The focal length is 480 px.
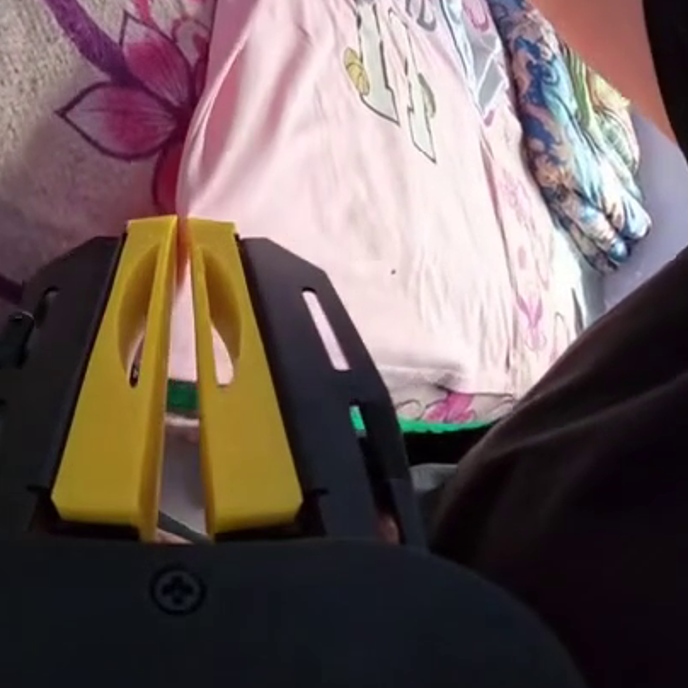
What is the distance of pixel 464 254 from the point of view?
24.36 inches

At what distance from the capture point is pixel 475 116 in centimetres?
78.3

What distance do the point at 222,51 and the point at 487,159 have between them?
613mm

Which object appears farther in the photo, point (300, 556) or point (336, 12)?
point (336, 12)

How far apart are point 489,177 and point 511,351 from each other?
0.952 feet

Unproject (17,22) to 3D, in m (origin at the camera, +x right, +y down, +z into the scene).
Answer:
(-0.157, -0.158, 0.162)

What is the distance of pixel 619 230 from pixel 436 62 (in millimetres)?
1021

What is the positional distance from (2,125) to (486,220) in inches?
27.07

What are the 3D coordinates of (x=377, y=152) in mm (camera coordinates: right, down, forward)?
(39, -186, 458)

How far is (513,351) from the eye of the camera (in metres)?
0.761

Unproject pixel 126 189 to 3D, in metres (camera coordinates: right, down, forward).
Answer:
(-0.112, -0.079, 0.222)

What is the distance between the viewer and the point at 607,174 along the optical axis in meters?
1.259

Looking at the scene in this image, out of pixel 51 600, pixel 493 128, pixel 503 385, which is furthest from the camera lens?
pixel 493 128

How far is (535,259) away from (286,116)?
0.818 meters

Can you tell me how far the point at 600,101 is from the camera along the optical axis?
1.259 metres

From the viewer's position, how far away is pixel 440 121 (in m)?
0.647

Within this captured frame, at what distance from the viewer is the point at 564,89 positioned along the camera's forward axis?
3.775 feet

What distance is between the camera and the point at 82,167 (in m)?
0.202

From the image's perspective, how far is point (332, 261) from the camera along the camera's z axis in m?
0.364

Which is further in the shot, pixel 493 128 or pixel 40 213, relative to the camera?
pixel 493 128

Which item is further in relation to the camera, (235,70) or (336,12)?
(336,12)

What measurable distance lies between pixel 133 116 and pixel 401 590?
0.840 ft

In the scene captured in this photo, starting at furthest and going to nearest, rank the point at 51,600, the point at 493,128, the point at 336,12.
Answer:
the point at 493,128
the point at 336,12
the point at 51,600
